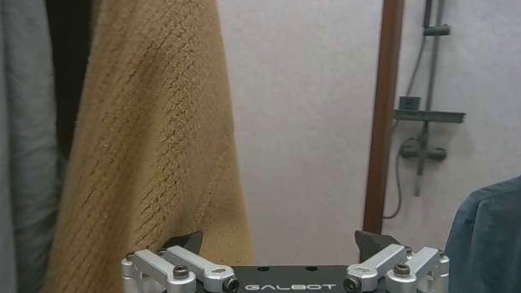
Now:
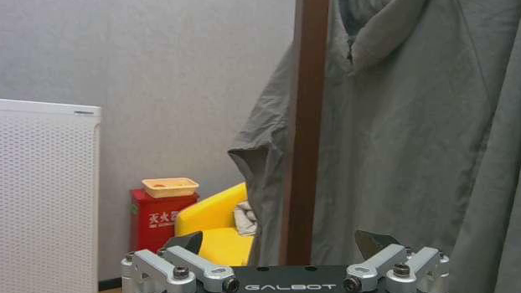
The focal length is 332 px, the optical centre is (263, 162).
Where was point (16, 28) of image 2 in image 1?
out of view
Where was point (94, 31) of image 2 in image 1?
out of view
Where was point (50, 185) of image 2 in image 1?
out of view
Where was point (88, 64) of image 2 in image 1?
out of view
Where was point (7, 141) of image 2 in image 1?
out of view
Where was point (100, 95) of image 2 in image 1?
out of view
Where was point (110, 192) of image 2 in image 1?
out of view
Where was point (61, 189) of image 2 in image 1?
out of view
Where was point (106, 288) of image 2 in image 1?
out of view
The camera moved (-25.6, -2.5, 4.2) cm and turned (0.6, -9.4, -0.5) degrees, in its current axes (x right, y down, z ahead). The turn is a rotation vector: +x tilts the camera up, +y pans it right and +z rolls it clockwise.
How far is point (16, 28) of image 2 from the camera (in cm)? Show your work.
Same point in image 1: out of view, so can't triangulate
Depth by eye ~ 138.7 cm
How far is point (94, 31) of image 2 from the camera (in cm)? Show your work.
Same point in image 1: out of view, so can't triangulate
Depth by eye ~ 154.7 cm
